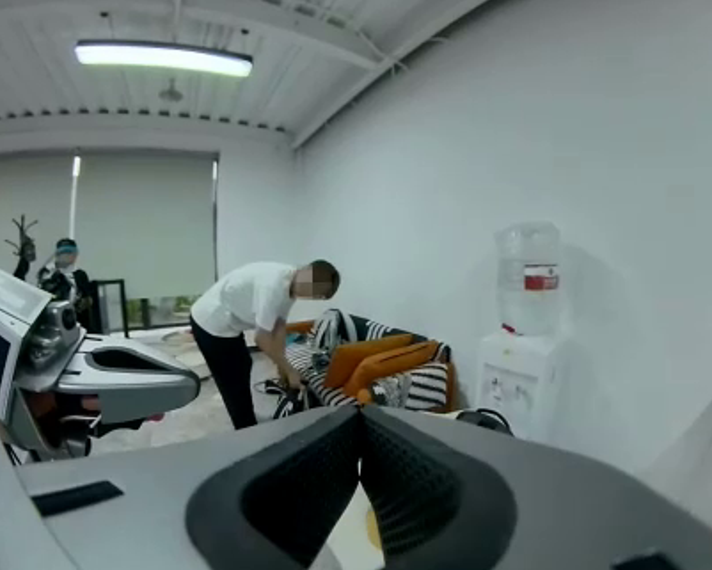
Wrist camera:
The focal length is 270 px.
Q: Give an estimate of the distance between the spot at pixel (176, 427) and the spot at pixel (379, 190).
a: 11.20 meters b: 4.09 meters c: 6.77 meters d: 2.48 meters
A: d
Q: Give an estimate of the distance between the spot at pixel (473, 93) and the spot at pixel (300, 93).
a: 2.96 meters b: 1.88 meters
A: b
Q: Give an estimate of the distance between the spot at pixel (542, 285) and the spot at pixel (572, 141).
a: 0.24 meters b: 0.14 meters c: 0.41 meters d: 0.69 meters
A: d
Q: Range to the spot at pixel (379, 190)?
a: 0.97 meters b: 0.21 meters c: 0.45 meters d: 2.11 meters
A: d
Q: Camera-to-spot at pixel (572, 141) range?
a: 0.91 meters b: 0.57 meters c: 1.46 meters
A: a
Q: How do the spot at pixel (473, 93) and the spot at pixel (176, 427) compare, which is closer to the camera?
a: the spot at pixel (473, 93) b: the spot at pixel (176, 427)
A: a
Q: Would you say the spot at pixel (300, 93) lies more than 2 meters from where the camera is?
a: Yes b: No
A: a
